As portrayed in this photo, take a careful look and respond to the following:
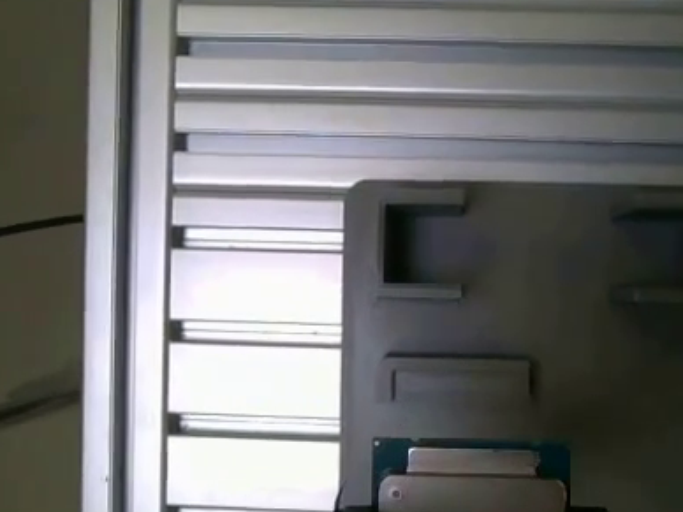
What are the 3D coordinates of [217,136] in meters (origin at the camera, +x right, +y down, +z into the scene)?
(-0.051, -0.050, 0.305)

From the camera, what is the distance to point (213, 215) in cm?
30.2

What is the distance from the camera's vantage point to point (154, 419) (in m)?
0.300

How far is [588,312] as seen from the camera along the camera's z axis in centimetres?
27.1

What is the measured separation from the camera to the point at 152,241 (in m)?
0.305

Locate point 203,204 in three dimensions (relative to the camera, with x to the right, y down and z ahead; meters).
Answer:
(-0.057, -0.021, 0.303)

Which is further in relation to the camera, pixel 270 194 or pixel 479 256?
pixel 270 194

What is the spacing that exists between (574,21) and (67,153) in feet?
3.487

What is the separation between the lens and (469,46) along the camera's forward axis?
11.49 inches

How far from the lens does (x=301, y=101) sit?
0.300 m

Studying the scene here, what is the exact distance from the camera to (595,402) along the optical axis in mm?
269

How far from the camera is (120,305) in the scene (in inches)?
12.05

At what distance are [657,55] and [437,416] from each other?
173 mm

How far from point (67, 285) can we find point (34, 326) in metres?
0.089

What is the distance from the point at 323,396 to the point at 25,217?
105.3cm

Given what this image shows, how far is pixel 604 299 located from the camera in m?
0.271

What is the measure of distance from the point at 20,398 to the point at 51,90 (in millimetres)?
509

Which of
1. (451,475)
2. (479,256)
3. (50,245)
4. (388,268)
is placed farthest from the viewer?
(50,245)

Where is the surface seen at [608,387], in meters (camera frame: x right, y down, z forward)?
(0.108, 0.053, 0.269)

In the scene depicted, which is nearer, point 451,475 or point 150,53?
point 451,475

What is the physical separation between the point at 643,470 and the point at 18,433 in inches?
45.65

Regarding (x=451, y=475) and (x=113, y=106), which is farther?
(x=113, y=106)

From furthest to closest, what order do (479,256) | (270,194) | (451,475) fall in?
1. (270,194)
2. (479,256)
3. (451,475)
